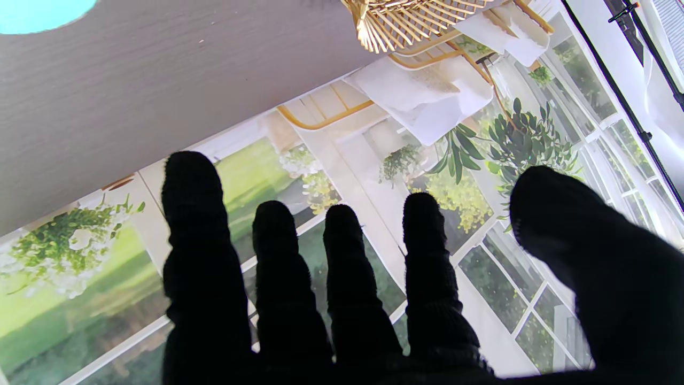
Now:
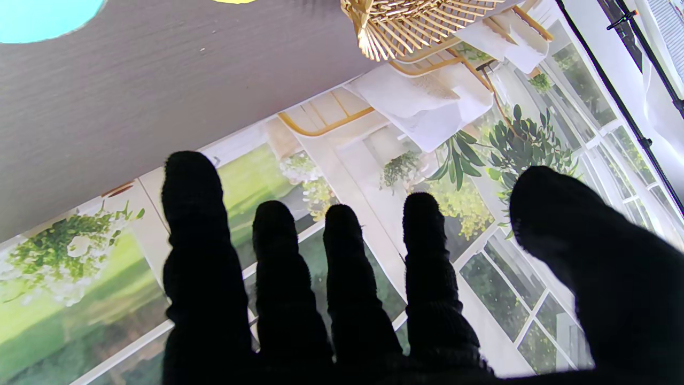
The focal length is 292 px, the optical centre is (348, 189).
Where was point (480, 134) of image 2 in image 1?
[479, 127]
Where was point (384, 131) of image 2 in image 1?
[383, 124]
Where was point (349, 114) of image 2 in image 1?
[348, 107]
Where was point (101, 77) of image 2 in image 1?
[100, 69]
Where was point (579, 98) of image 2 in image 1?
[579, 91]
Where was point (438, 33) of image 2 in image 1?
[438, 25]
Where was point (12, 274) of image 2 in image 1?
[15, 266]
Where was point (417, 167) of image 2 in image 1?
[416, 160]
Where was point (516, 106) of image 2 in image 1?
[516, 99]
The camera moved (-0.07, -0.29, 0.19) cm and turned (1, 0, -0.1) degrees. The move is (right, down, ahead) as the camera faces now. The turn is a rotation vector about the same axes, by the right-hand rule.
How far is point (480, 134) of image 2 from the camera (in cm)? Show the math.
Match in image 1: (479, 127)
Lens distortion: small
Without the rotation = (479, 127) rotated by (-1, 0, 0.1) degrees = (479, 133)
Disparity in x = 479 − 480 = -1 px, too small to triangulate
Depth ≈ 69.7 cm
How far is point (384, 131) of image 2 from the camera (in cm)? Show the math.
Match in image 1: (383, 124)
Lens distortion: small
Without the rotation = (383, 124) rotated by (-1, 0, 0.1) degrees = (383, 129)
Disparity in y = 129 − 131 = -2 px, too small to triangulate
Depth ≈ 59.2 cm
